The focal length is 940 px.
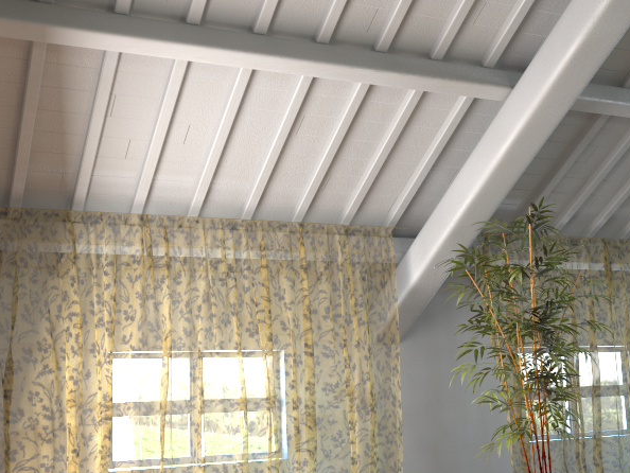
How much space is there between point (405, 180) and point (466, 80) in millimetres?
1379

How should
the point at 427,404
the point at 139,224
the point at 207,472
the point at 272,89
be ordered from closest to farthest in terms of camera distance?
the point at 272,89 < the point at 427,404 < the point at 207,472 < the point at 139,224

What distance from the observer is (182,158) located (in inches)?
274

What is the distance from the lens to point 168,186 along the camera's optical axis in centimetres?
717

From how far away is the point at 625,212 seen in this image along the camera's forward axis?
8732mm

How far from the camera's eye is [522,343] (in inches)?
274

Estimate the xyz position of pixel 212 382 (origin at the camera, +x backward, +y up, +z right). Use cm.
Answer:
(-1343, -206, -143)

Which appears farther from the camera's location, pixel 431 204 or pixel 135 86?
pixel 431 204

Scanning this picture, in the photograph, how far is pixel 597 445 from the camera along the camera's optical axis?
613 inches

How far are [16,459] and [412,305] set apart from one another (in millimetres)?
8010

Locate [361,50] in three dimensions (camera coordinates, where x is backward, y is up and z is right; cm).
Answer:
(-629, 124, 31)

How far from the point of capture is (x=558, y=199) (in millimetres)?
8335

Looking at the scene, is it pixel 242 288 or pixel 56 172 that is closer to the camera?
pixel 56 172

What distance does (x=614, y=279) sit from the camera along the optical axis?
13.2 meters

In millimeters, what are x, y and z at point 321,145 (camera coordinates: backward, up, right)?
(-7127, 683, 56)

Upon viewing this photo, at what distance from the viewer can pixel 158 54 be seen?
5774 millimetres

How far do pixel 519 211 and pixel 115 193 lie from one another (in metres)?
3.53

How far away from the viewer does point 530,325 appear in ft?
23.1

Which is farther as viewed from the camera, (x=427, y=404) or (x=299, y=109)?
(x=427, y=404)

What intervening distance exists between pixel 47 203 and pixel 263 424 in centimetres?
670

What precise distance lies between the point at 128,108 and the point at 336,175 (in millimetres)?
1763

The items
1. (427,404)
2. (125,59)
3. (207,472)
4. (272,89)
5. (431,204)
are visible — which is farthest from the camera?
(207,472)

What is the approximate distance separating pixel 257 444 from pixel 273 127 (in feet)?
23.5
